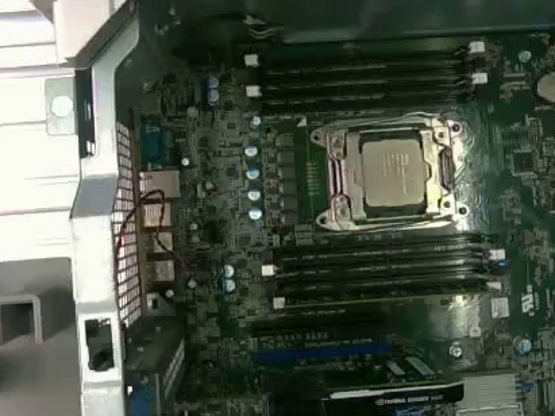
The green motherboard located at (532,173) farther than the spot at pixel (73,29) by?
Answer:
With the spot at pixel (73,29) set to zero depth, the green motherboard located at (532,173) sits at 164mm.
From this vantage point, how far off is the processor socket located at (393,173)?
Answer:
Measured from the camera, the processor socket located at (393,173) is 357mm away.
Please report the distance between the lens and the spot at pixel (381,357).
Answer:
The image puts the spot at pixel (381,357) at a depth of 338mm.
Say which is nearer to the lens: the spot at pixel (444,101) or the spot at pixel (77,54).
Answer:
Looking at the spot at pixel (444,101) and the spot at pixel (77,54), the camera sits closer to the spot at pixel (77,54).
